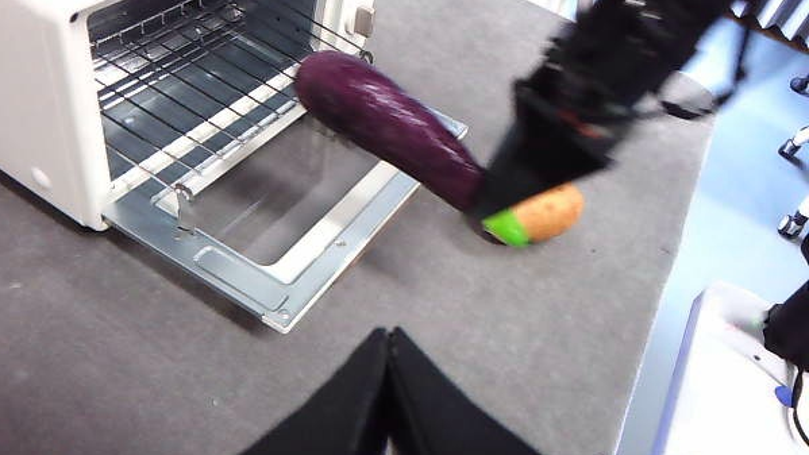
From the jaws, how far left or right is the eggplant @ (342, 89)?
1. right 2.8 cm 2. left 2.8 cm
2. left 2.8 cm
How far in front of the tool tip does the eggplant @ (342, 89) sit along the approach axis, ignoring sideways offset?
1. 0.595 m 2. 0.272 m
2. 0.272 m
